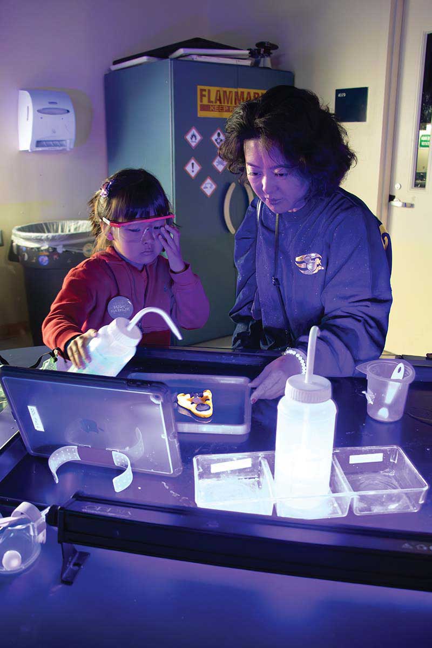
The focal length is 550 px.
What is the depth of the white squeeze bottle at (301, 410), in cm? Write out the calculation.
Edges: (312, 327), (306, 518)
True span: about 25.8 cm
Apparent span = sqrt((312 - 306)^2 + (518 - 327)^2) = 191 px
Depth = focal length * true span / apparent span = 550 * 25.8 / 191 = 74.3 cm
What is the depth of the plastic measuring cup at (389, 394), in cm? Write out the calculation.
Edges: (385, 358), (385, 422)
True span: about 11.8 cm
Apparent span = 422 - 358 = 64 px
Depth = focal length * true span / apparent span = 550 * 11.8 / 64 = 101.4 cm
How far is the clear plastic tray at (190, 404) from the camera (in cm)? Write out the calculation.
Edges: (128, 377), (249, 382)
True span: about 22.8 cm
Apparent span = sqrt((249 - 128)^2 + (382 - 377)^2) = 121 px
Depth = focal length * true span / apparent span = 550 * 22.8 / 121 = 103.6 cm
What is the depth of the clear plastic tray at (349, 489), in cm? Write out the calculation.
Edges: (195, 493), (426, 483)
True span: about 33.4 cm
Apparent span = sqrt((426 - 195)^2 + (493 - 483)^2) = 231 px
Depth = focal length * true span / apparent span = 550 * 33.4 / 231 = 79.5 cm
